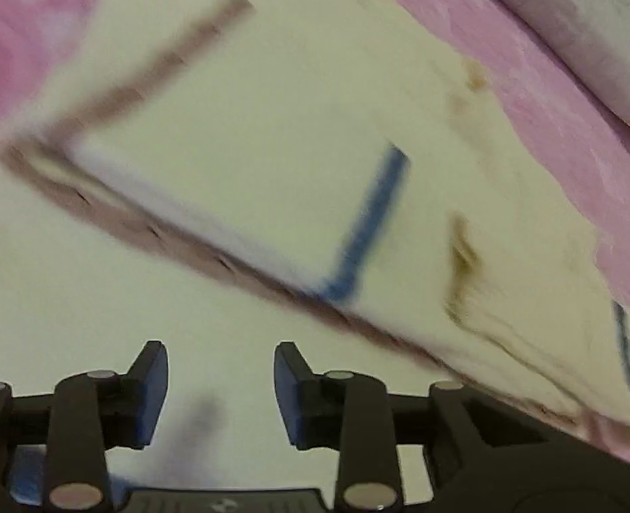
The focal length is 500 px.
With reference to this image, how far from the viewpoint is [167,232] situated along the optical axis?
205 millimetres

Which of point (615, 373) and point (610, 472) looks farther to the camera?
point (615, 373)

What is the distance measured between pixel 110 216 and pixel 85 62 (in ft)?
0.262

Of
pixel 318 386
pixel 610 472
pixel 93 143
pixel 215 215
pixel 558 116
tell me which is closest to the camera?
pixel 610 472

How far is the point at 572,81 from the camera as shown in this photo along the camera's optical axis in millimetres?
602

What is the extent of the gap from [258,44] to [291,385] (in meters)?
0.229

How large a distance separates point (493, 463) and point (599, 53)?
2.222ft

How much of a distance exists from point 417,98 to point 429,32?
0.095m

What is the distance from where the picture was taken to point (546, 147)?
48.9 cm

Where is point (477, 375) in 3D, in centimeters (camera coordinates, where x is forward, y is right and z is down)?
(30.1, 10.3, 7.3)

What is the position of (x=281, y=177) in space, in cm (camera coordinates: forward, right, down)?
(25.8, -1.7, -4.0)

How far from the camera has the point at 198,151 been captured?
0.754 feet

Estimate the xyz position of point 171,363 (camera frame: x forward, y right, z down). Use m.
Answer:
(0.190, -0.055, 0.042)

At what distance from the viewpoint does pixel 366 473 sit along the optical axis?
0.236 ft

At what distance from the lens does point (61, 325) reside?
16.6cm

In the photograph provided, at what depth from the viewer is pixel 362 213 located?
284mm

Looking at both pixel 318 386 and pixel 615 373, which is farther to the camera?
pixel 615 373

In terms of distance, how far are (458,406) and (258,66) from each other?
9.26 inches

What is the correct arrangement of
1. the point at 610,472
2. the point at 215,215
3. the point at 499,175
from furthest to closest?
the point at 499,175, the point at 215,215, the point at 610,472

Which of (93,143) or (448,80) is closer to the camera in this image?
(93,143)

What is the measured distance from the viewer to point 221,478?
188 millimetres

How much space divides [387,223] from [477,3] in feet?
1.213

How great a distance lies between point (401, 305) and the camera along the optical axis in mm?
278
